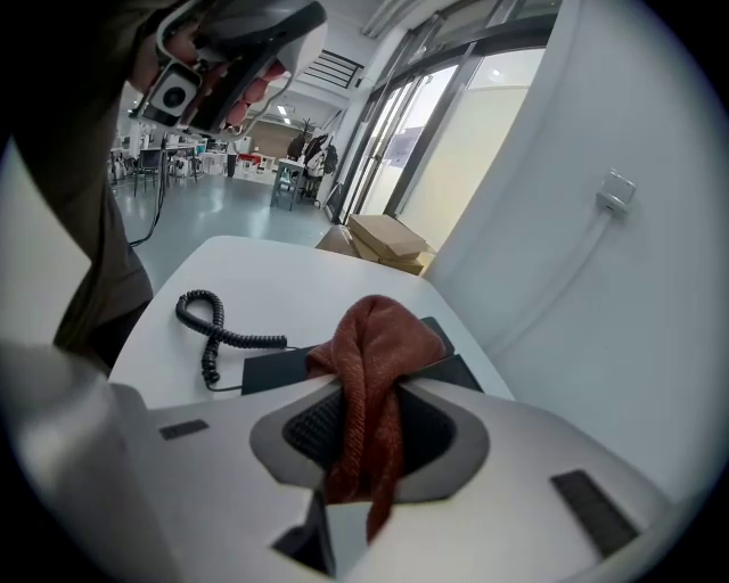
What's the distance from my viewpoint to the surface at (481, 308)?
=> 44.0 centimeters.
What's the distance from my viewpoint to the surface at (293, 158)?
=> 253.3 centimeters.
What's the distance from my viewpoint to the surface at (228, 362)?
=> 13.7 centimeters.
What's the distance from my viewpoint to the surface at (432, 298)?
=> 45.5 centimeters.
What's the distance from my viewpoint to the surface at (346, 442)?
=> 7.9 centimeters.
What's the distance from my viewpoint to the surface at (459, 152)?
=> 83.8 centimeters.
